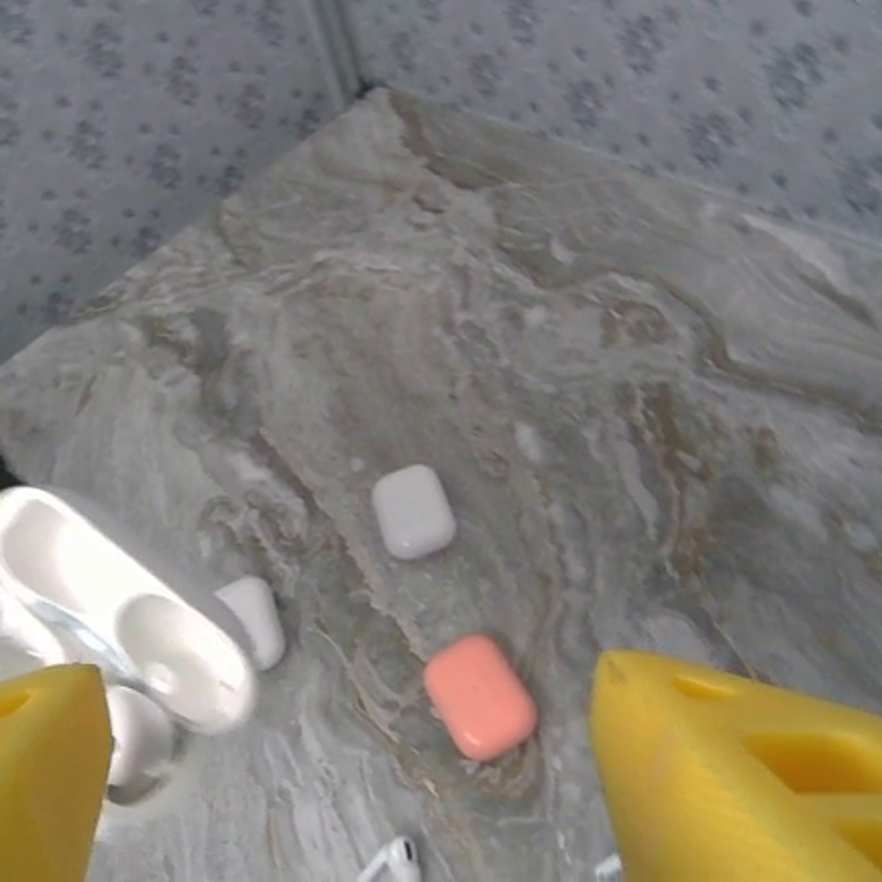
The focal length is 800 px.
> For a straight-on approach to the coral case @ (479, 695), what lateral and vertical repositioning does the gripper need first?
right by 70 mm, down by 236 mm
> Quick sanity check: is the closed white case @ (414, 512) closer than 560 mm to the end effector tips? (yes/no)
yes
> teleop check: sideways distance from claw to the open case @ (117, 608)?
left by 41 mm
> Robot self-check: advance 110 mm in gripper direction; still short of the open case @ (117, 608)? (yes/no)
no
